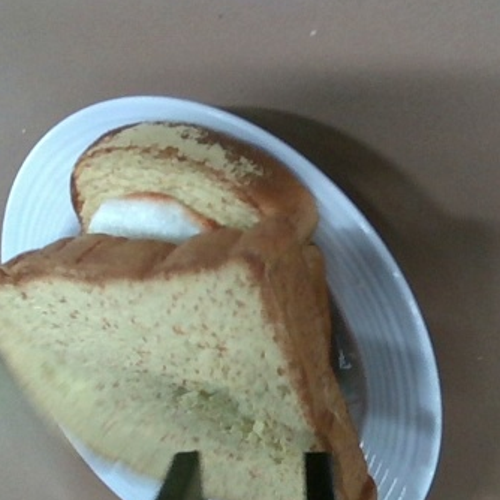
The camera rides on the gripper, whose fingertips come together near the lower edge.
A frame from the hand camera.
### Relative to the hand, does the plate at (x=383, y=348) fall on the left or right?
right

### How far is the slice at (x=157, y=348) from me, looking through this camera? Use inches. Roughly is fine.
8 inches

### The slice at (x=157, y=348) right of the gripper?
nope

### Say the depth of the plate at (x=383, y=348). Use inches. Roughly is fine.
8 inches

